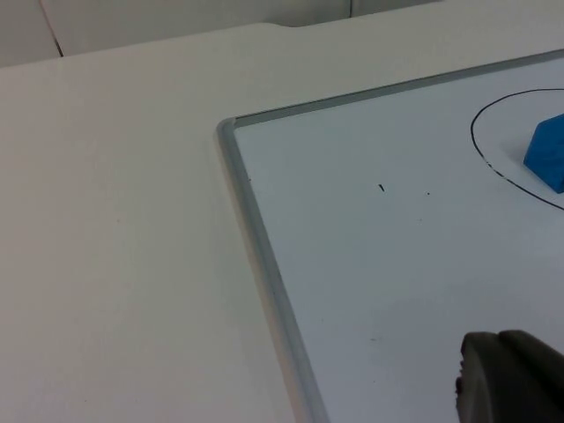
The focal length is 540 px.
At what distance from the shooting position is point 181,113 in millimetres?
614

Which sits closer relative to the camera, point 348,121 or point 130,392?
point 130,392

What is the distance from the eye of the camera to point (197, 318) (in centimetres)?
43.8

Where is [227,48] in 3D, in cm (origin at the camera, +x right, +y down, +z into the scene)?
(-7.4, -22.3, 70.1)

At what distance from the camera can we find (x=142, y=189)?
1.761 ft

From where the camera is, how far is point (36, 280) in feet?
1.53

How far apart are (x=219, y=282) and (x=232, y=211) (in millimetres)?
81

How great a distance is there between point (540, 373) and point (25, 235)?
493 mm

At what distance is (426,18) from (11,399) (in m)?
0.65

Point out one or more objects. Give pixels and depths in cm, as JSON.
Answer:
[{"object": "blue cube", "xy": [548, 159], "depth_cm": 51.1}]

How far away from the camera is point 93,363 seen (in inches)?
16.33

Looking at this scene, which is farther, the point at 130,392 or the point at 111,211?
the point at 111,211

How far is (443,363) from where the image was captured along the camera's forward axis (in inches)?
15.96

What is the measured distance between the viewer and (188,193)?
20.92 inches

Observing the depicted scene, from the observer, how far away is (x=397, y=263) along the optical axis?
0.47m

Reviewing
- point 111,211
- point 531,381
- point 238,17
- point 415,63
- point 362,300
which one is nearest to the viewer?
point 531,381

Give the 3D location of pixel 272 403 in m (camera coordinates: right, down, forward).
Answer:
(-0.009, 0.131, 0.390)

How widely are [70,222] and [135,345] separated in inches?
6.07
